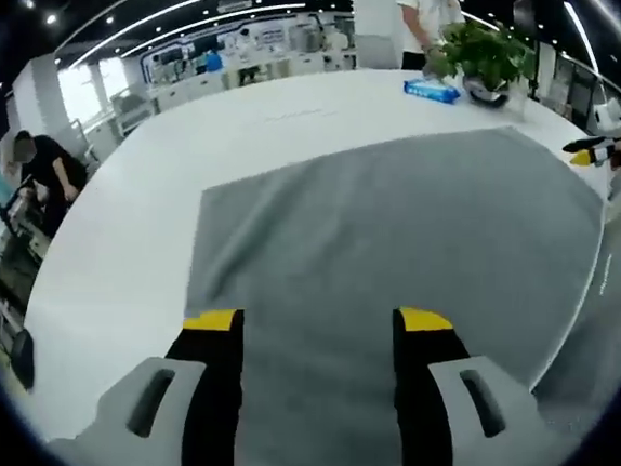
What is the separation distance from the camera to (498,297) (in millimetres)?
144

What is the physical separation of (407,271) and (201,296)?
0.177 metres

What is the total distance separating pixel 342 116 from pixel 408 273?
377 millimetres

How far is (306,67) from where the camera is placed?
7.101 ft

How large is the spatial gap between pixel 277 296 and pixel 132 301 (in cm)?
15.8

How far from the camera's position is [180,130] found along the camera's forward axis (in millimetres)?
530

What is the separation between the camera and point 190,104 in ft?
2.626

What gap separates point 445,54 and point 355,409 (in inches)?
33.39

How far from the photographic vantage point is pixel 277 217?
0.783 ft

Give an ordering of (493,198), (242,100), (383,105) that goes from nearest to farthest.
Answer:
(493,198), (383,105), (242,100)

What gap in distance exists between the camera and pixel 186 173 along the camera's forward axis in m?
0.335

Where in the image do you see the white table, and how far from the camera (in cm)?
[131, 234], 24.7 cm

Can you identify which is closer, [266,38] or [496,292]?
[496,292]

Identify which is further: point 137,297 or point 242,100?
point 242,100

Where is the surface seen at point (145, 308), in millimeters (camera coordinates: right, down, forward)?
(-158, 76, 171)

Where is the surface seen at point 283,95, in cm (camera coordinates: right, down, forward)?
(-8.4, -42.6, 62.2)

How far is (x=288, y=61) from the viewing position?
208.3 centimetres

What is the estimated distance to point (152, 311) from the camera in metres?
0.169
